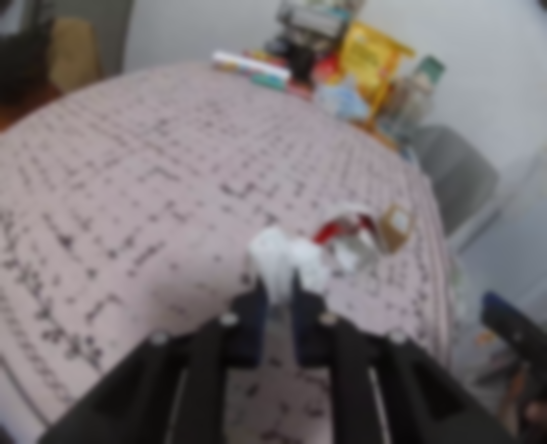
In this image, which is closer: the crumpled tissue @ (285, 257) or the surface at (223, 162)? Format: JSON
{"result": "crumpled tissue @ (285, 257)"}

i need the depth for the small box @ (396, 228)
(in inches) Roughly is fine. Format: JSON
{"result_in": 8}

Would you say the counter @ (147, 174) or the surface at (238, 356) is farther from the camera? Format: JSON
{"result": "counter @ (147, 174)"}

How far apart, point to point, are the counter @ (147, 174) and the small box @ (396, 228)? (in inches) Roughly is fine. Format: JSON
{"result_in": 10}

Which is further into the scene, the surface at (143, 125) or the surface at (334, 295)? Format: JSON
{"result": "surface at (143, 125)"}

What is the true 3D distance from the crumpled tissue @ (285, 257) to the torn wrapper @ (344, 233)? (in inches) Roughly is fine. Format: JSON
{"result_in": 3}

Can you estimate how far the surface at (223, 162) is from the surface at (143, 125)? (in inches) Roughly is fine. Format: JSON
{"result_in": 5}

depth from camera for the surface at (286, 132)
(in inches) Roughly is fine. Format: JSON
{"result_in": 13}

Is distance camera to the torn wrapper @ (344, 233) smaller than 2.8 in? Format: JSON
{"result": false}

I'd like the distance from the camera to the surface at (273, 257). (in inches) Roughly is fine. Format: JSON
{"result_in": 5}

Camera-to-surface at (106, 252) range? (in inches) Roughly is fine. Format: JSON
{"result_in": 5}

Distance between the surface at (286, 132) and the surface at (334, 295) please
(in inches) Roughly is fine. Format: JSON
{"result_in": 10}

